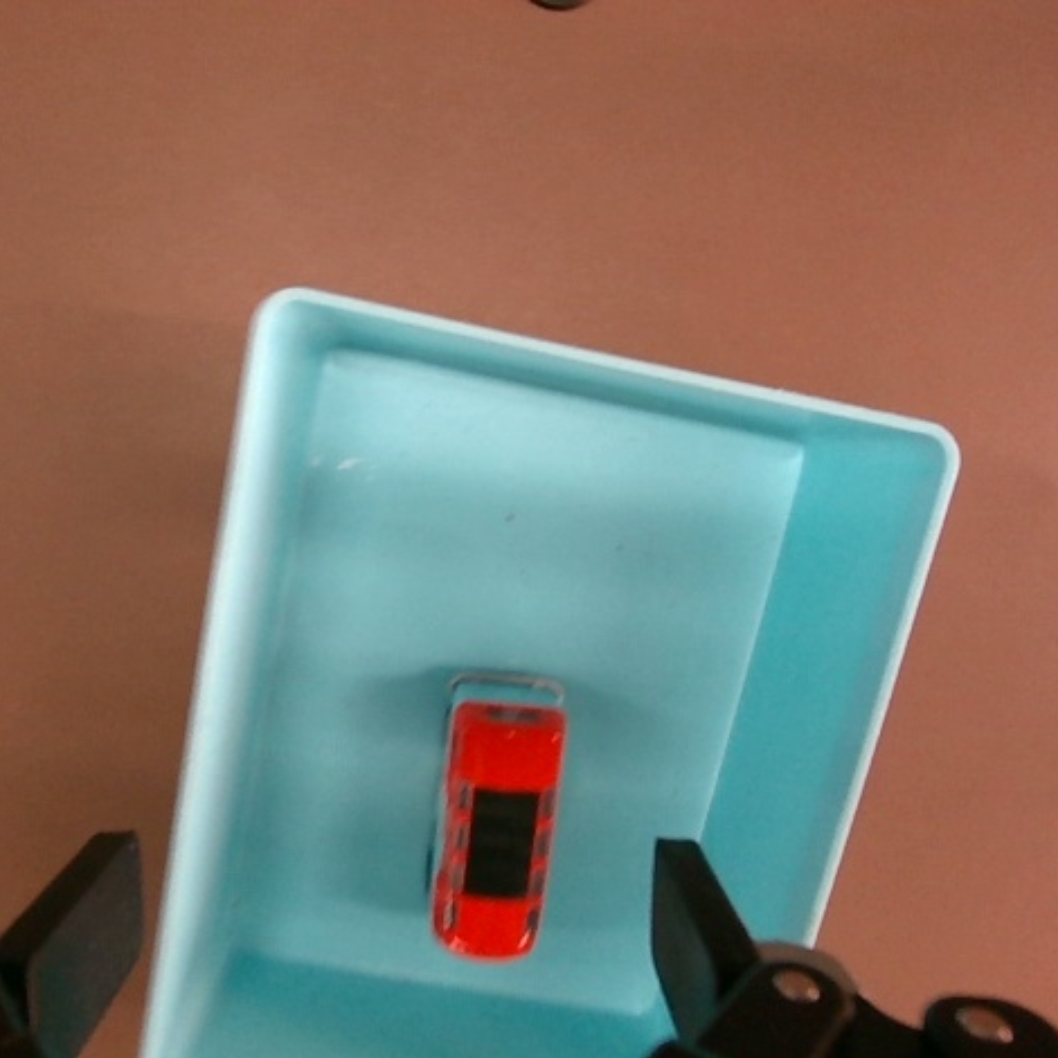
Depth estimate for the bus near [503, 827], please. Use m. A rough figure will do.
0.36
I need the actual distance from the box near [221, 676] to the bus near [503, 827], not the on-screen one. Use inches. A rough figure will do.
5
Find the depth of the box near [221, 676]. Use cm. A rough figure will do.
32
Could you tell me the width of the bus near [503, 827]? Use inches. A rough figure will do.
2
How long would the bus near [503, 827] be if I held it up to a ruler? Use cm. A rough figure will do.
12
